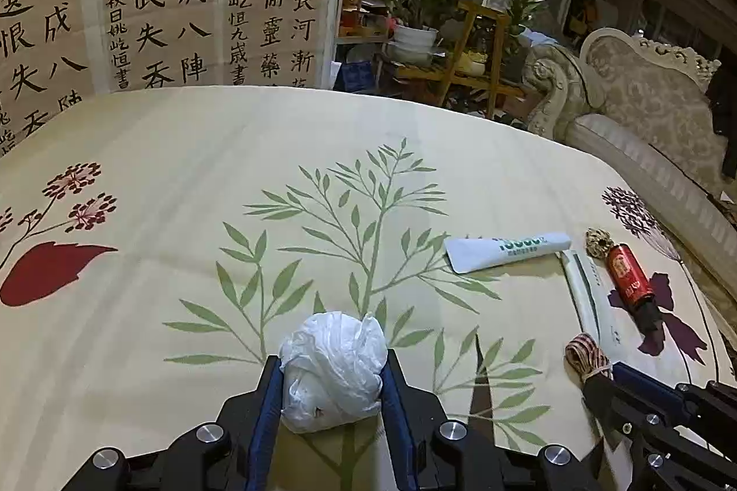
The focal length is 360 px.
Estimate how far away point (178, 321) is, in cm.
15.2
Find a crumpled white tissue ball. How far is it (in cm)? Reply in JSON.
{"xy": [333, 378], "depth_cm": 10.9}
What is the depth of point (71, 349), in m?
0.133
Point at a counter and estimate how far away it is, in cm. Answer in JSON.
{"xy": [153, 295], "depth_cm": 16.0}
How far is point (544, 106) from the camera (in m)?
1.254
